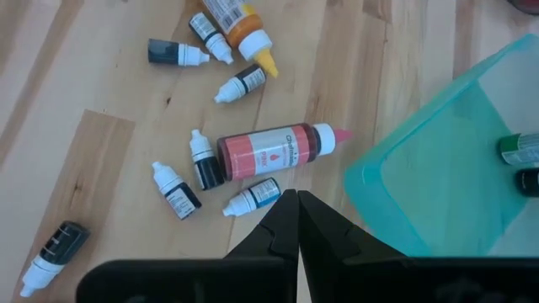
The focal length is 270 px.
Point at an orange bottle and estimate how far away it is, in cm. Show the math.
Position in the image: (237, 17)
Edges: (230, 44), (262, 23)
Span in pixels = √((262 − 230)² + (44 − 23)²) = 38 px
Actual span ≈ 3.3 cm
Distance from the camera = focal length × actual span ÷ span in pixels = 270 × 3.3 ÷ 38 = 23.4 cm
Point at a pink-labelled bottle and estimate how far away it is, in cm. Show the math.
Position in the image: (261, 151)
Edges: (281, 127), (289, 167)
Span in pixels = √((289 − 281)² + (167 − 127)²) = 41 px
Actual span ≈ 3.3 cm
Distance from the camera = focal length × actual span ÷ span in pixels = 270 × 3.3 ÷ 41 = 21.7 cm
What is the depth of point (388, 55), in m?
0.305
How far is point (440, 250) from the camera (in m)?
0.281
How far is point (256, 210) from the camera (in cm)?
23.4
